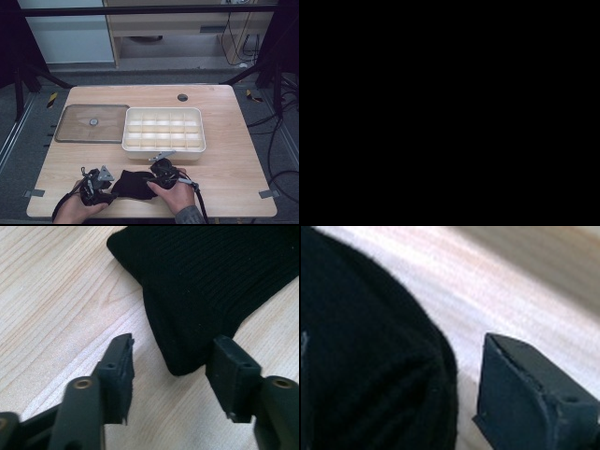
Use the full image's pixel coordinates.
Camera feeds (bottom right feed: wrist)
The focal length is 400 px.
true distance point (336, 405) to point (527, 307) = 0.07 metres
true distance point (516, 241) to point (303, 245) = 0.07 metres
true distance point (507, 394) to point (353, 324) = 0.04 metres
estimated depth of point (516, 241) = 0.15 metres
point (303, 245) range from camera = 0.11 metres
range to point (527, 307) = 0.14 metres
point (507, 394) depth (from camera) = 0.08 metres
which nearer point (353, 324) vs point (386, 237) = point (353, 324)
